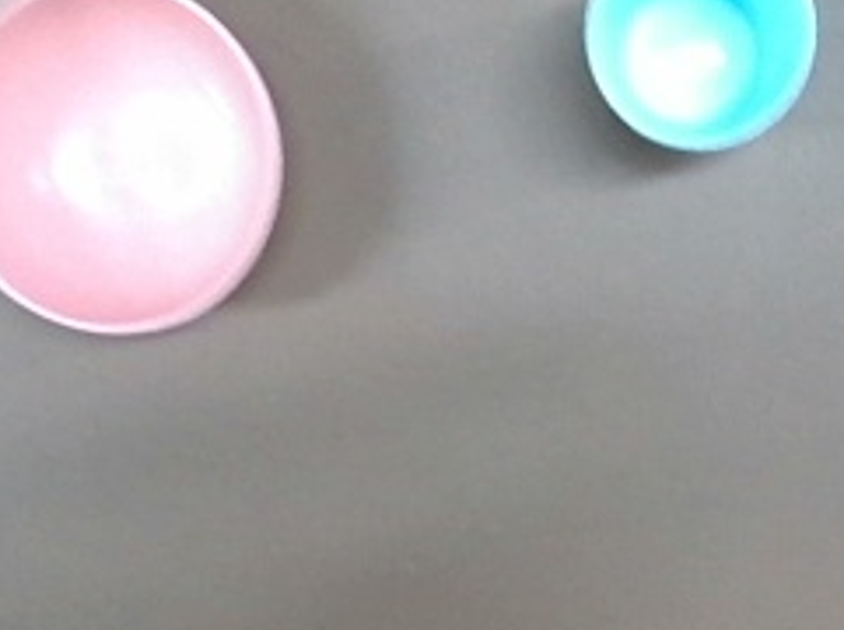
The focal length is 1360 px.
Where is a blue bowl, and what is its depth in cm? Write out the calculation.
Location: (698, 5)
Opposite edges: (586, 31), (814, 31)
Size in the image = 814 - 586 = 228 px
Physical size ~ 8.3 cm
Depth = focal length * physical size / size in the image = 1360 * 8.3 / 228 = 49.5 cm
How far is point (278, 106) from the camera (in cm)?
55.2
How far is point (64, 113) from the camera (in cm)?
53.9
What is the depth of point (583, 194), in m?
0.548
